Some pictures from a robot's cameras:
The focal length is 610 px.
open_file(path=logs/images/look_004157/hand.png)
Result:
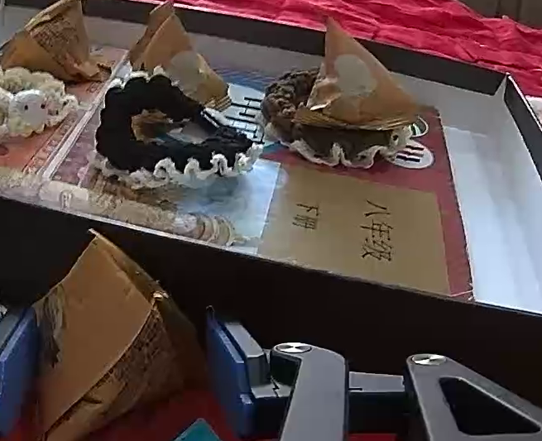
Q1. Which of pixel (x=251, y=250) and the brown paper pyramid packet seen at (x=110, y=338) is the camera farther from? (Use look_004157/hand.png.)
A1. Pixel (x=251, y=250).

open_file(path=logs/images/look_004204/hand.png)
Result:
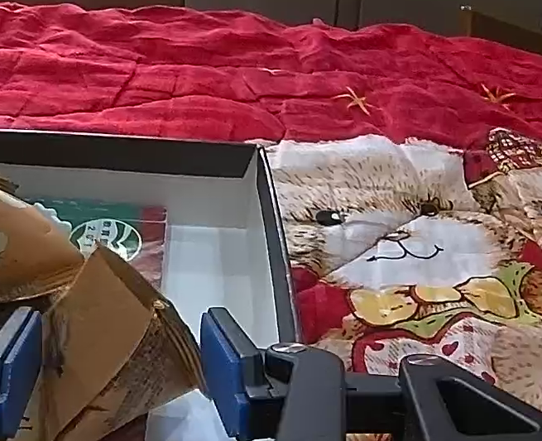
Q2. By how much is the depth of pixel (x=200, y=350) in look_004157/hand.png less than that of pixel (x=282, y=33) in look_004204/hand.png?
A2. 336 millimetres.

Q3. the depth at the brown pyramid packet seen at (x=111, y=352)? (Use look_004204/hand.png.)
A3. 150 millimetres.

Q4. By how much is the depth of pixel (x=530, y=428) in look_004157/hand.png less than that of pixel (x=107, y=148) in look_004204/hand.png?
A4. 172 millimetres.

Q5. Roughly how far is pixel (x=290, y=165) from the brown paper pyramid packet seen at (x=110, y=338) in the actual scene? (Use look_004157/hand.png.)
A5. 150 millimetres.

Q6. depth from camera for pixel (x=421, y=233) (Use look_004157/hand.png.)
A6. 249 millimetres.

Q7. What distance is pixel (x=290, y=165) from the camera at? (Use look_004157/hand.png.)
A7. 277 millimetres.

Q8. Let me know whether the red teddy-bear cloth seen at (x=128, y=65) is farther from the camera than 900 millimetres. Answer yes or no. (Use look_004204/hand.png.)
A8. No.

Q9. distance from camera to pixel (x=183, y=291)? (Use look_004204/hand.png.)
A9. 222 millimetres.

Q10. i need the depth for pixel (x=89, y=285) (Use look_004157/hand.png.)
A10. 148 millimetres.

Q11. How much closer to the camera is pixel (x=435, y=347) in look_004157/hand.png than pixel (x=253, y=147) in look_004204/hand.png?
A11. 84 millimetres.

